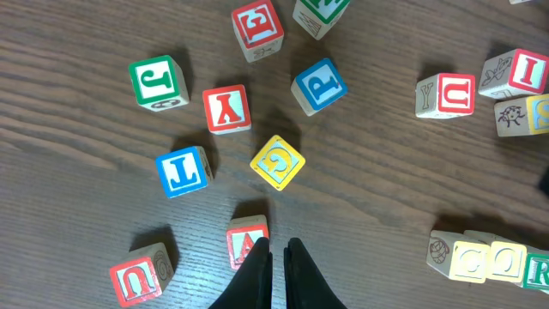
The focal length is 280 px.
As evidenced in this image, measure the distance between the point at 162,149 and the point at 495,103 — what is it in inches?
11.40

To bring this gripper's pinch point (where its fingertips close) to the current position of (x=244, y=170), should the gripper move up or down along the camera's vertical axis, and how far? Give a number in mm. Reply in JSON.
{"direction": "up", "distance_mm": 21}

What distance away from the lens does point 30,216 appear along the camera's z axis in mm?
217

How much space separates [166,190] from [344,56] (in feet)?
0.580

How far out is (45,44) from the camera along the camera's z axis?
0.216 meters

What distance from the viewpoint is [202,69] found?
22.6cm

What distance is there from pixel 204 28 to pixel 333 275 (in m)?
0.232

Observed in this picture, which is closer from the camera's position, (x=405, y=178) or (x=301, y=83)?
(x=301, y=83)

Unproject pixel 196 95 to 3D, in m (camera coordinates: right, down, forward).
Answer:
(-0.065, -0.048, 0.225)

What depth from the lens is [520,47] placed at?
0.246m

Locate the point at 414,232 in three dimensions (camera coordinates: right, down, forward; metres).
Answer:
(0.120, 0.067, 0.241)

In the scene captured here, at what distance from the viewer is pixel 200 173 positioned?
7.73 inches

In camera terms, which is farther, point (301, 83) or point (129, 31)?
point (129, 31)

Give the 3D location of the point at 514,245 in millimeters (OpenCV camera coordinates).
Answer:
(186, 71, 216)

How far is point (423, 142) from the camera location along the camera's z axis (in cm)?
24.0

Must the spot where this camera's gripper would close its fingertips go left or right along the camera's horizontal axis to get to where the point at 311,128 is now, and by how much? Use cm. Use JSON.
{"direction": "right", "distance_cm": 3.0}

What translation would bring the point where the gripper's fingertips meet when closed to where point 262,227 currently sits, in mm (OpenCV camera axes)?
(-9, 18, 104)

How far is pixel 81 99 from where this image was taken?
21.9 cm

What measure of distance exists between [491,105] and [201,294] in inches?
11.76

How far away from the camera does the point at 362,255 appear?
0.779 ft

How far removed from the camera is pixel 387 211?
238 mm

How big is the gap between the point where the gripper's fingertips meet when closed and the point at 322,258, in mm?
155

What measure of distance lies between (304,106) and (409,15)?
12.5cm

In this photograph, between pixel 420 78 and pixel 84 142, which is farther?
pixel 420 78

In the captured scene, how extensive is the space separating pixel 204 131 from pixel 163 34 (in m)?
0.085
